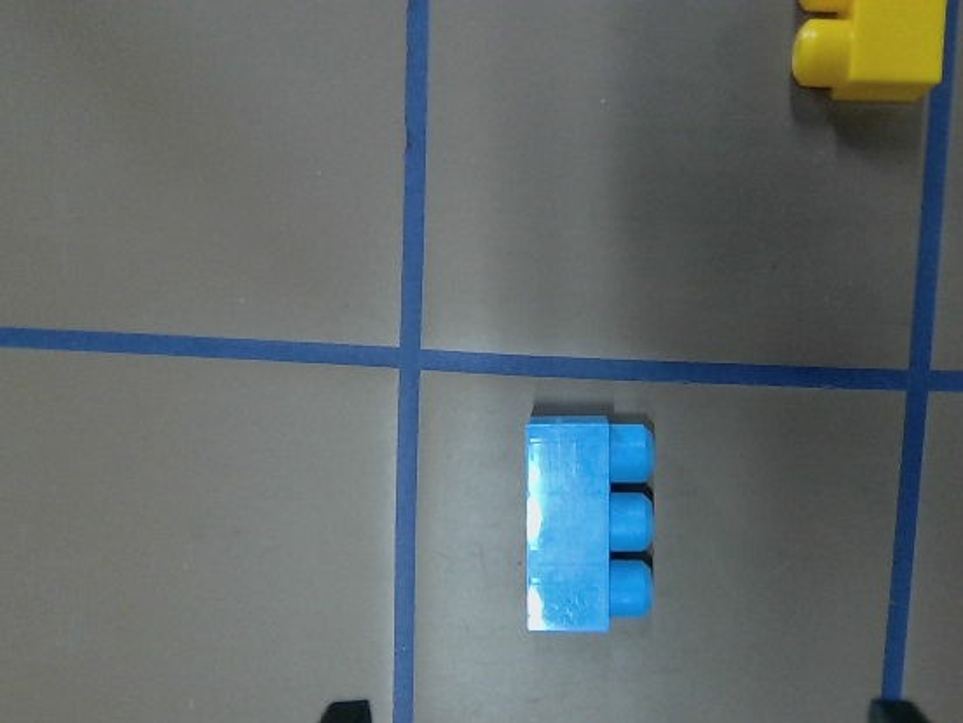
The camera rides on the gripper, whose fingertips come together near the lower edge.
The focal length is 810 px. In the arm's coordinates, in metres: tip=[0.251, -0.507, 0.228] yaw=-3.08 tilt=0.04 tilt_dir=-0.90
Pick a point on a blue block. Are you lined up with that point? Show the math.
Blue block: at (583, 519)
Where the gripper would land: (605, 515)
Gap right in the picture ≈ -0.009 m
Gap up in the picture ≈ -0.001 m
Picture right, in the arm's axes = (cos(yaw), sin(yaw)) = (cos(-3.08), sin(-3.08)) = (-0.998, -0.062)
Picture up, in the arm's axes = (-sin(yaw), cos(yaw)) = (0.062, -0.998)
Move = gap right × picture right + gap up × picture up = -0.009 × (-0.998, -0.062) + (-0.001) × (0.062, -0.998) = (0.009, 0.002) m
Goal = tip + move = (0.251, -0.507) + (0.009, 0.002) = (0.260, -0.505) m
Length of the move = √(0.009² + 0.002²) = 0.009 m
Lined up (within 0.02 m)? 0.009 < 0.02, so yes
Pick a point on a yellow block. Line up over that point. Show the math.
Yellow block: at (878, 51)
Where the gripper would land: (605, 515)
Gap right in the picture ≈ 0.117 m
Gap up in the picture ≈ 0.194 m
Picture right, in the arm's axes = (cos(yaw), sin(yaw)) = (cos(-3.08), sin(-3.08)) = (-0.998, -0.062)
Picture up, in the arm's axes = (-sin(yaw), cos(yaw)) = (0.062, -0.998)
Move = gap right × picture right + gap up × picture up = 0.117 × (-0.998, -0.062) + 0.194 × (0.062, -0.998) = (-0.105, -0.201) m
Goal = tip + move = (0.251, -0.507) + (-0.105, -0.201) = (0.146, -0.708) m
Length of the move = √((-0.105)² + (-0.201)²) = 0.227 m
Already lined up (within 0.02 m)? 0.227 ≥ 0.02, so no
